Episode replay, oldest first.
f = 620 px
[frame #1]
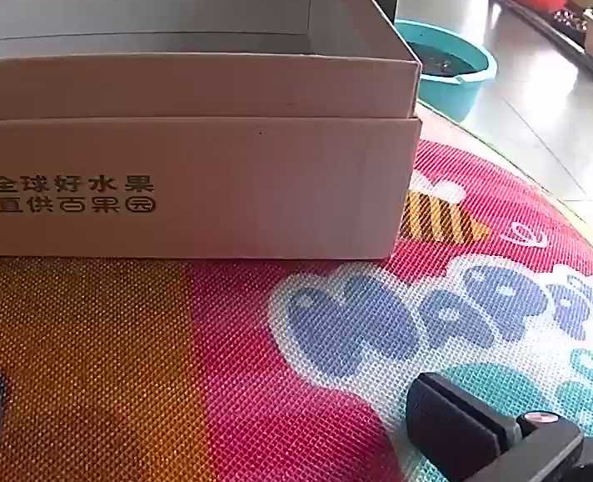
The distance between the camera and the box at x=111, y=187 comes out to 0.173 m.
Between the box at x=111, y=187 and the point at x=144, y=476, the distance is 0.083 m.
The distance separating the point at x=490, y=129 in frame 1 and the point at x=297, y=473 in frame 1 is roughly 1.466 m.
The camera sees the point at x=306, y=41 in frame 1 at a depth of 0.339 m.
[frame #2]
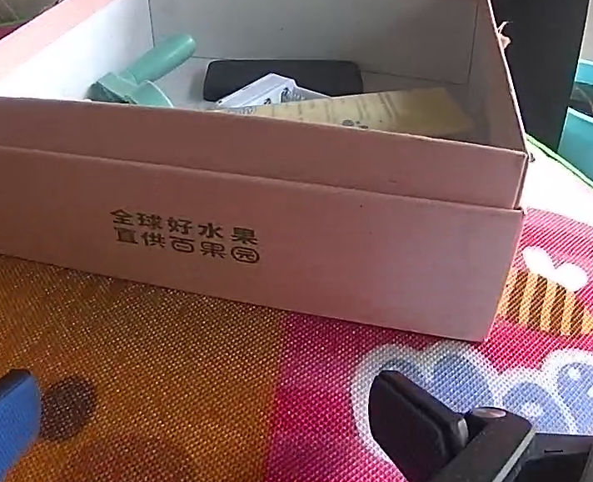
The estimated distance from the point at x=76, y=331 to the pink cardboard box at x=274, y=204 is 0.078 m.
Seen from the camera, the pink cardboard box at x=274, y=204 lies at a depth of 0.177 m.
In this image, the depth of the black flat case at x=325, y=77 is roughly 0.329 m.
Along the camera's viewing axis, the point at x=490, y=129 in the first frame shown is 1.485 m out.
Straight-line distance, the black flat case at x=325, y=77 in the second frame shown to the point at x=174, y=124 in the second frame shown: 0.177 m.
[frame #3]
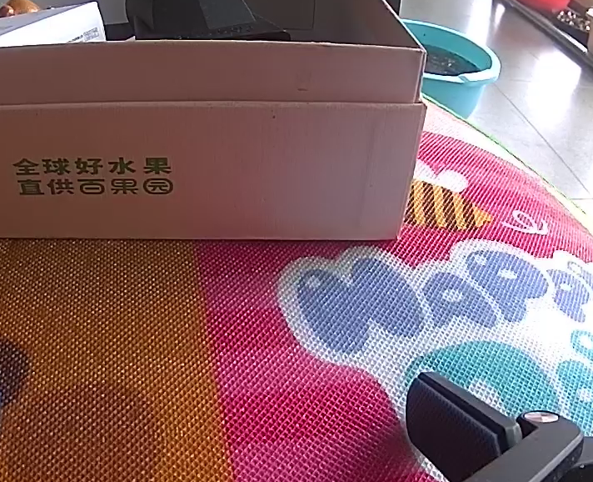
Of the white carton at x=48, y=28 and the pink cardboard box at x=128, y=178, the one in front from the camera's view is the pink cardboard box.
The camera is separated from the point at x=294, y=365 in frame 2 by 0.186 m.
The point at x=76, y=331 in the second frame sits 0.193 m from the camera.
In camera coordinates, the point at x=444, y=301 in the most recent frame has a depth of 0.191 m.
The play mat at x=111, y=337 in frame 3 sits 0.166 m from the camera.
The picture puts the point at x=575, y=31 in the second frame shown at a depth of 0.947 m.
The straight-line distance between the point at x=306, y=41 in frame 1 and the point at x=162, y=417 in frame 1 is 0.250 m.
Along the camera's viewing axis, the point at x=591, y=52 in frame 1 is 1.919 m out.
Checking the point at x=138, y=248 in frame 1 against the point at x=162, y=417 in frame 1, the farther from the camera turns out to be the point at x=138, y=248 in frame 1.
